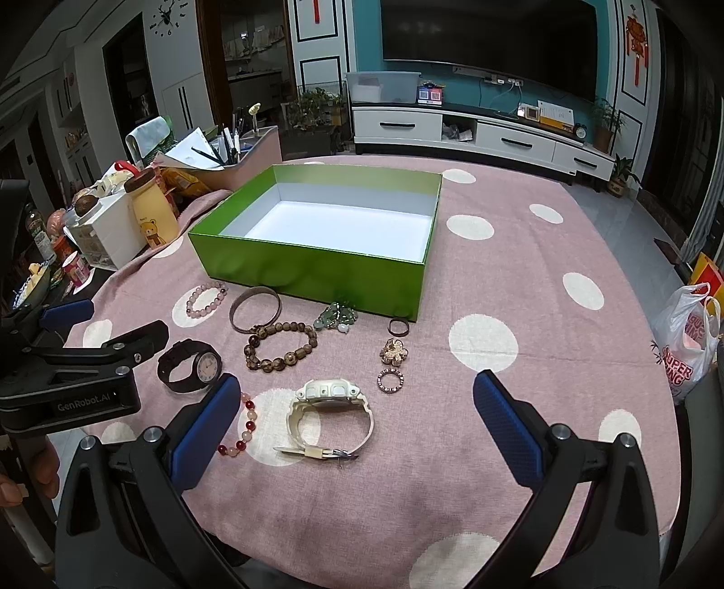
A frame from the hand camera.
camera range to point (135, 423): 19.2 centimeters
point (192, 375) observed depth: 20.8 centimeters
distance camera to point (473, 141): 158.4 centimeters
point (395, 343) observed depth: 23.9 centimeters
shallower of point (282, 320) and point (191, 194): point (282, 320)
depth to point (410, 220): 39.2 centimeters
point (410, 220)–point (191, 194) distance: 45.6 centimeters
